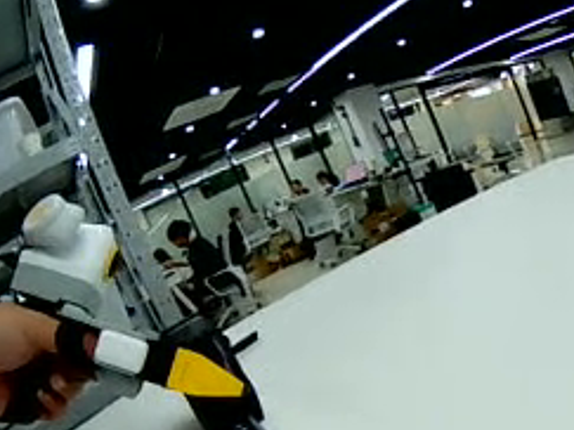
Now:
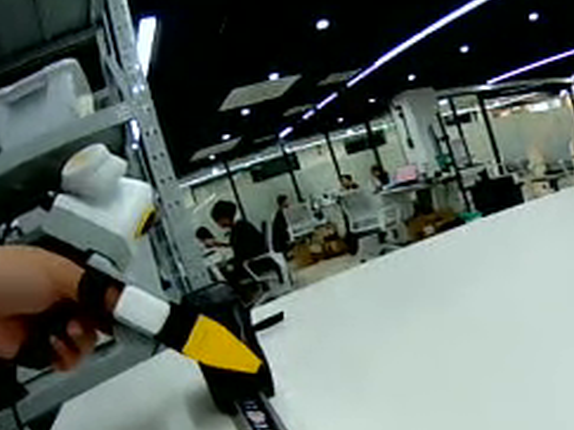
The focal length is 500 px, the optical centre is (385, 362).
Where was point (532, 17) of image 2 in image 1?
[466, 4]
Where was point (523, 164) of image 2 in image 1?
[470, 150]
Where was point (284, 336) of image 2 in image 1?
[261, 355]
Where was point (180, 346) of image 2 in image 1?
[163, 380]
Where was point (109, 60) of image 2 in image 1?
[52, 93]
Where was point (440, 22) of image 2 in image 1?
[374, 18]
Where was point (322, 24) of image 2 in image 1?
[258, 33]
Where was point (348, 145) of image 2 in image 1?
[294, 150]
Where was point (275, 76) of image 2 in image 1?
[215, 90]
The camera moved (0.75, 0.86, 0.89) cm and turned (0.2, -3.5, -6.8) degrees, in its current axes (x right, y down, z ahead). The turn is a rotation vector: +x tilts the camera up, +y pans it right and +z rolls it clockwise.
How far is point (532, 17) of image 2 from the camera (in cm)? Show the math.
Match in image 1: (466, 4)
Lens distortion: too large to triangulate
Depth by eye ≈ 472.2 cm
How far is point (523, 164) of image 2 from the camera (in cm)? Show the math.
Match in image 1: (470, 150)
Lens distortion: too large to triangulate
Depth by eye ≈ 523.0 cm
